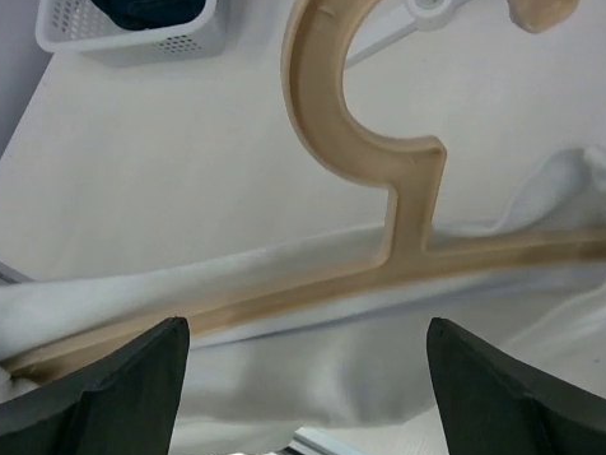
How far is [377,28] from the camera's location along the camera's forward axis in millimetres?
632

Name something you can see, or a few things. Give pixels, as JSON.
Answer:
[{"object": "wooden hanger", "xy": [399, 194]}]

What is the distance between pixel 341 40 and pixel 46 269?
695 millimetres

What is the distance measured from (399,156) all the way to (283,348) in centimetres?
8.8

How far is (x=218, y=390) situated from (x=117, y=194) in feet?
1.854

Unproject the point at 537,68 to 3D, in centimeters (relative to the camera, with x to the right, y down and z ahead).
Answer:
(27.1, -18.3, 58.1)

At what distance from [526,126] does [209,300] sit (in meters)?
0.499

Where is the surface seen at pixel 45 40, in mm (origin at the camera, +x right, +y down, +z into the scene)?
(-340, -246, 676)

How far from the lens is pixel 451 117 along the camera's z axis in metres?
0.595

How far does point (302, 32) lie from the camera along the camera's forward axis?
12.3cm

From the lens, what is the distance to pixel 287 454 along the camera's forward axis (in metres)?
0.543

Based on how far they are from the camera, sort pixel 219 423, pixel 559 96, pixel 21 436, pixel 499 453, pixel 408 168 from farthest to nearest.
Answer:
pixel 559 96
pixel 219 423
pixel 408 168
pixel 499 453
pixel 21 436

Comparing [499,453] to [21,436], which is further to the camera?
[499,453]

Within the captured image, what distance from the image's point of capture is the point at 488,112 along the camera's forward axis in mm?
584

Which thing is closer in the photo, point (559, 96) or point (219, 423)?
point (219, 423)

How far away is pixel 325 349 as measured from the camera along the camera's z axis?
19.2cm

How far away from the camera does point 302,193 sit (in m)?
0.623

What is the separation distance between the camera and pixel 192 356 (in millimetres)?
196
